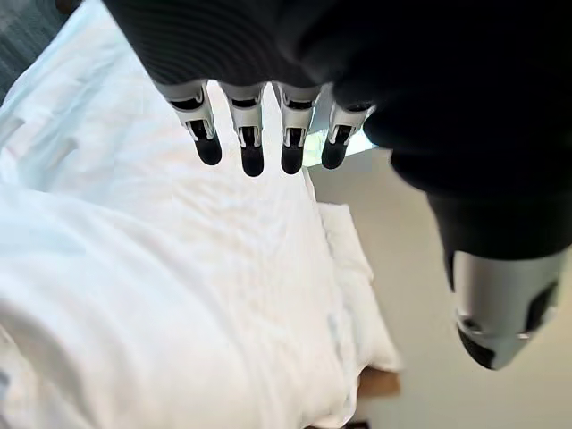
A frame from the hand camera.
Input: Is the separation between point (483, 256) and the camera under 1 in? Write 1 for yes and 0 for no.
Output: 0
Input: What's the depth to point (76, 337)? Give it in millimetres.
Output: 152 mm from the camera.
